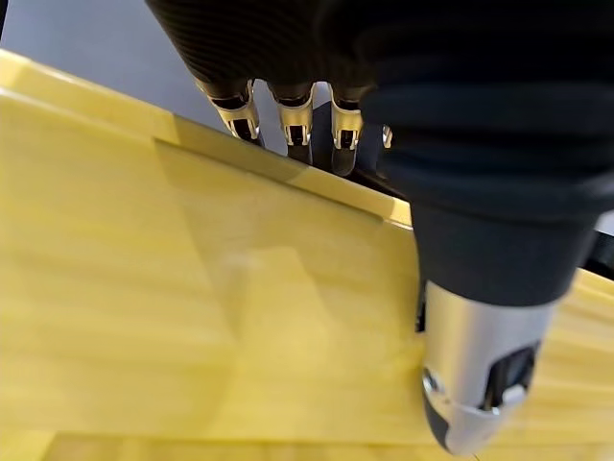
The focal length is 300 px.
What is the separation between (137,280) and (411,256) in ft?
0.265

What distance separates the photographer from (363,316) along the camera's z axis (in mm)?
99

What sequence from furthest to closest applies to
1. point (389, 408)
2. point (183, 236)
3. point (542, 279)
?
point (389, 408), point (183, 236), point (542, 279)

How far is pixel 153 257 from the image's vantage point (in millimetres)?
79

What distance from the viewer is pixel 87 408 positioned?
8.3 centimetres

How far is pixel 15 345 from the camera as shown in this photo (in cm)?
7.5

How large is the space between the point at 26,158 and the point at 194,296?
0.049m

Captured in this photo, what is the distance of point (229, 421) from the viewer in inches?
3.75

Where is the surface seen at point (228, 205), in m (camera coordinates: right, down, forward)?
(-0.023, -0.012, 0.081)

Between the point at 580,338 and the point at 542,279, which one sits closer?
the point at 542,279

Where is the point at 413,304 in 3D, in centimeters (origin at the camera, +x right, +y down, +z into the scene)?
(3.5, 2.0, 10.4)

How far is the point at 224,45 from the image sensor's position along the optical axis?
7.1 centimetres

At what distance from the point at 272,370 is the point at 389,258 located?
0.052m

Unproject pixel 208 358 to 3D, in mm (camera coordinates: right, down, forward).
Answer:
(-31, 33, 89)

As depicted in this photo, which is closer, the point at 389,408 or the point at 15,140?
the point at 15,140

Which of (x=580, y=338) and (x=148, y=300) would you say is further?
(x=580, y=338)

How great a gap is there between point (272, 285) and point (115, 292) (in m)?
0.041

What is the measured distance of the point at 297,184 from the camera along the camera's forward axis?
0.085m

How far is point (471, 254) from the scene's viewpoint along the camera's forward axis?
0.060 meters

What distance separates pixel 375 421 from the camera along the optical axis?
4.37 inches

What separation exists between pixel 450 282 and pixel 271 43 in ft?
0.215

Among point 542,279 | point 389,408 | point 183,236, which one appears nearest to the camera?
point 542,279

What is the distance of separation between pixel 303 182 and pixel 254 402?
7.0 cm
